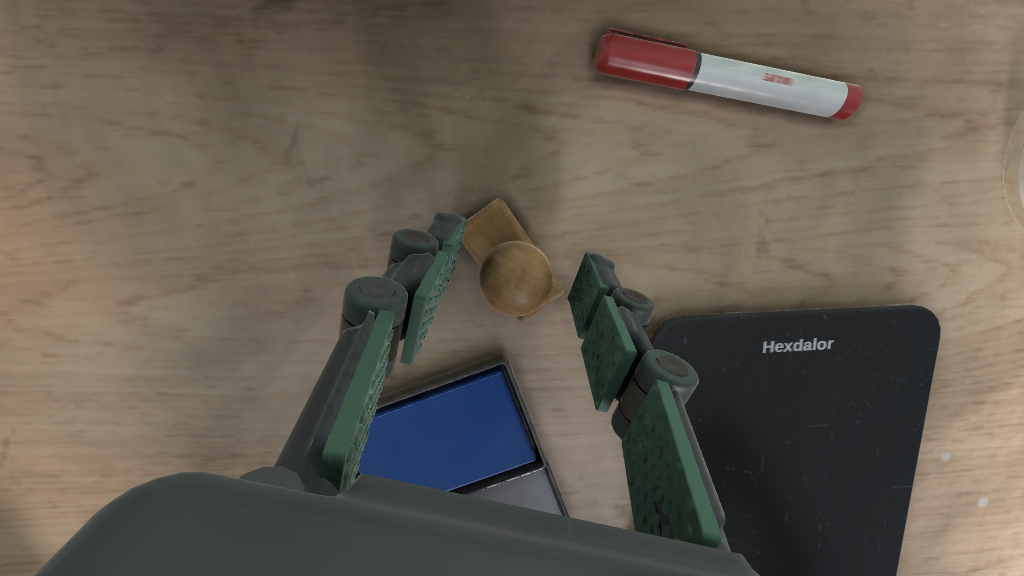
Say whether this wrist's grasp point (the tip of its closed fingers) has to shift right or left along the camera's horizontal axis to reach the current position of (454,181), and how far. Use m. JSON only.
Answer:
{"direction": "left", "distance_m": 0.034}

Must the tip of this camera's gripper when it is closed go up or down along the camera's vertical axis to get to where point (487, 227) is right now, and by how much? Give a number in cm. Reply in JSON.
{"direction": "up", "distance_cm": 2.8}

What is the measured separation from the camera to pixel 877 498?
265 mm

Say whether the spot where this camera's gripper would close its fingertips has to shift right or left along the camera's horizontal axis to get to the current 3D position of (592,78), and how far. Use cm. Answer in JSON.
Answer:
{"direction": "right", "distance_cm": 3.9}

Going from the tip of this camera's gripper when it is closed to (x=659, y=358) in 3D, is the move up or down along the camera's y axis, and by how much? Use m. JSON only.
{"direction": "down", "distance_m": 0.023}

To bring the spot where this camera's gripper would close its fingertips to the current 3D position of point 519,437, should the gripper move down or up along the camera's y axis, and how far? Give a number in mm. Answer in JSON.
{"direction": "down", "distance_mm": 90}

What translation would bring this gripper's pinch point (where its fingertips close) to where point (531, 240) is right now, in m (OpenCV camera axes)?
(0.008, -0.024, 0.069)

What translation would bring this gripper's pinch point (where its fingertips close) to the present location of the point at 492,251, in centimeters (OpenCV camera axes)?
(-1.1, -1.2, 0.5)

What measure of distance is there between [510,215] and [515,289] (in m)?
0.07

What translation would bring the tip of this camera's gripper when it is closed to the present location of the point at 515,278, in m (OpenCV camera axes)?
(-0.001, -0.001, -0.005)

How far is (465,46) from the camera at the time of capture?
217 mm

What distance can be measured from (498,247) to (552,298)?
0.213 feet

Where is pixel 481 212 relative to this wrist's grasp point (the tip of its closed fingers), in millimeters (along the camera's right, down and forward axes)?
(-18, -36, 49)

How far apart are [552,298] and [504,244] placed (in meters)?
0.06

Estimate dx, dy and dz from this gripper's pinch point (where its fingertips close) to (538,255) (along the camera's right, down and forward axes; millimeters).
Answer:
(8, -10, 1)

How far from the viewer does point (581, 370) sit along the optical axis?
0.844ft

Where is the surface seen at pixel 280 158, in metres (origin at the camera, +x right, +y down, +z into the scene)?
(-0.121, -0.068, 0.224)

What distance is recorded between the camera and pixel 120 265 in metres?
0.23

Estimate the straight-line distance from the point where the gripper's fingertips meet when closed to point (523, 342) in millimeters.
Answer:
89

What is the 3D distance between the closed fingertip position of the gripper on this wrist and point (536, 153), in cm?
9.2
